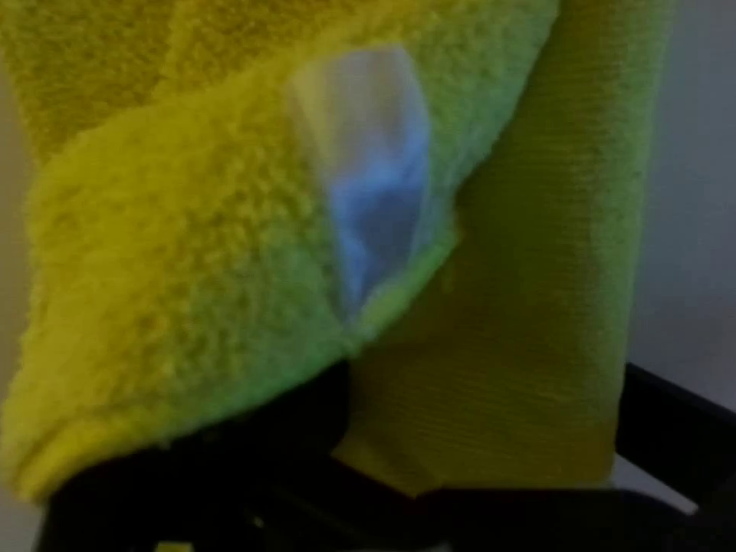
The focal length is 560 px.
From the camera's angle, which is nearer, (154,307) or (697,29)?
(154,307)

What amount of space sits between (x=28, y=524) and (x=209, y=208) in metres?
0.152

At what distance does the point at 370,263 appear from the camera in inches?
4.16

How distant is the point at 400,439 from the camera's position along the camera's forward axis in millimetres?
138

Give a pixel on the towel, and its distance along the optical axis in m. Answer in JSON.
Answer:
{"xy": [156, 253], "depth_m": 0.092}

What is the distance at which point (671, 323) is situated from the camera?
14.2 cm

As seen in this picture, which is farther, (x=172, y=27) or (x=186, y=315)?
(x=172, y=27)

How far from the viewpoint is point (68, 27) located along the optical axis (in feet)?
0.391

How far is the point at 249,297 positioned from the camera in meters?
0.094

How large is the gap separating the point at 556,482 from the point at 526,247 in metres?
0.058

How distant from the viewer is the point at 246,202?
0.301 feet

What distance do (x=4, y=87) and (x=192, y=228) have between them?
0.070 meters

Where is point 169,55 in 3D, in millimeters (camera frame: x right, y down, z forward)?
(-42, -47, 119)

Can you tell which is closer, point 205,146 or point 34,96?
point 205,146

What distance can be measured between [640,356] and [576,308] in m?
0.037

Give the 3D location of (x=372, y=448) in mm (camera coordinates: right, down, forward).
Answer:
(1, 29, 96)

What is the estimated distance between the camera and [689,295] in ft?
0.454

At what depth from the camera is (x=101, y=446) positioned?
3.48 inches
